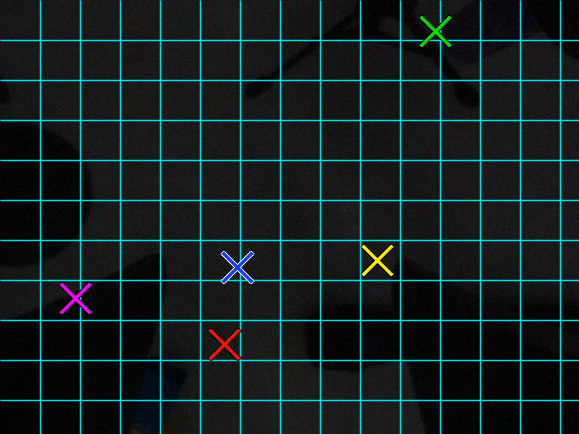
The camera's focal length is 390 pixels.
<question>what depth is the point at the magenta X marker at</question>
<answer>Approximately 9.8 centimeters.</answer>
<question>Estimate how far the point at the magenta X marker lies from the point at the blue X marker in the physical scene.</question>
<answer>Looks like 21.4 centimeters.</answer>
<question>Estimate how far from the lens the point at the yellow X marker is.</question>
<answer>I'd say 32.5 centimeters.</answer>
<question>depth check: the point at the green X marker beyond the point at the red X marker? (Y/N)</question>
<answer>Y</answer>
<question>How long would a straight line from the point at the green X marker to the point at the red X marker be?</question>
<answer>Best guess: 32.4 centimeters.</answer>
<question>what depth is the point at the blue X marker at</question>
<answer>The point at the blue X marker sits about 31.0 centimeters away.</answer>
